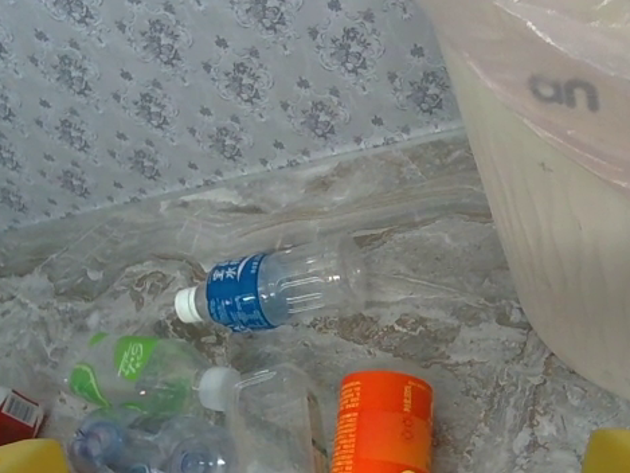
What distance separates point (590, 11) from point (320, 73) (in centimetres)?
41.6

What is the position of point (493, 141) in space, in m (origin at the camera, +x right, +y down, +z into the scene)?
(0.074, -0.039, 0.217)

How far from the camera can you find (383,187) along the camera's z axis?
509 millimetres

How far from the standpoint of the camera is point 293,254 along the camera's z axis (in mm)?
410

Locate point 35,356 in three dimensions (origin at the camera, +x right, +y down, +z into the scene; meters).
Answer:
(-0.293, 0.126, 0.544)

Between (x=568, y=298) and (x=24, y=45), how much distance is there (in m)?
0.555

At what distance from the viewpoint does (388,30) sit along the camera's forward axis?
479 millimetres

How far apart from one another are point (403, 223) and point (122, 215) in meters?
0.371

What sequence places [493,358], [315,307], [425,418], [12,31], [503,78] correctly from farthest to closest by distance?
1. [12,31]
2. [315,307]
3. [493,358]
4. [425,418]
5. [503,78]

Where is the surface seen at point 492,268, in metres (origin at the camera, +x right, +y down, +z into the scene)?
(0.137, 0.025, 0.402)

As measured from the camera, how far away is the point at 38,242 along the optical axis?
69.6 cm

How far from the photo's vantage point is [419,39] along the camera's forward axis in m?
0.482

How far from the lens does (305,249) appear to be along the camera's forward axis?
0.406m

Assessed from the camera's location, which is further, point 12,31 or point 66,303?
point 66,303

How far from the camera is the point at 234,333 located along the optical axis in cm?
45.9

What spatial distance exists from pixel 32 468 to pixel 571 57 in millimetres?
153

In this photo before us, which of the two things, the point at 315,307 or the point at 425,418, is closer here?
the point at 425,418

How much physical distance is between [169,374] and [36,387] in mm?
212

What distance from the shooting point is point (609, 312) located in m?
0.241

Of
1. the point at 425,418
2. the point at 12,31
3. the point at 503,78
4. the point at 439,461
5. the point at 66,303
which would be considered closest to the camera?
the point at 503,78

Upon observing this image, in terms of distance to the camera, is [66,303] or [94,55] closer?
[94,55]

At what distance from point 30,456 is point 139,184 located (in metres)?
0.625

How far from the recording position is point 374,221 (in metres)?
0.484
